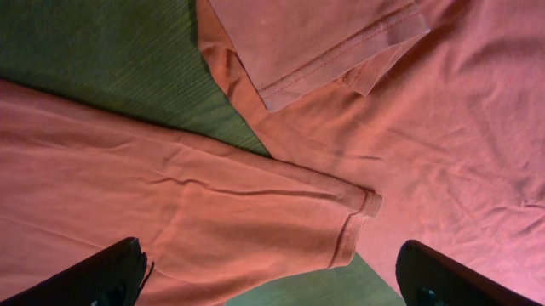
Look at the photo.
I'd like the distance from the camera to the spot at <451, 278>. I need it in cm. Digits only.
6.8
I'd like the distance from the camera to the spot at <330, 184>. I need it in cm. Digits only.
22.1
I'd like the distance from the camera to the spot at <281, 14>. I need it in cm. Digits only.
17.1
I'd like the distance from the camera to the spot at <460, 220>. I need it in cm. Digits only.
23.2
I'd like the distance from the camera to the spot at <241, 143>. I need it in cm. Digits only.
21.2
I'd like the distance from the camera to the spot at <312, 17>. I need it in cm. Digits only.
17.2
